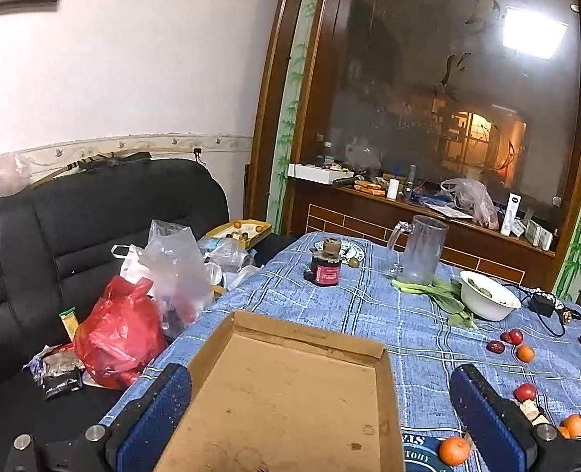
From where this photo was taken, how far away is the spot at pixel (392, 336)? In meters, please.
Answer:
~0.434 meters
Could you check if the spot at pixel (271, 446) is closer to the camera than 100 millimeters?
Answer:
no
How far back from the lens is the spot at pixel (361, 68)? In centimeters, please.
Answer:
~131.5 centimeters
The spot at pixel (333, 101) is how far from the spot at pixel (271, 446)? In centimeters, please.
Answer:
~152.2 centimeters
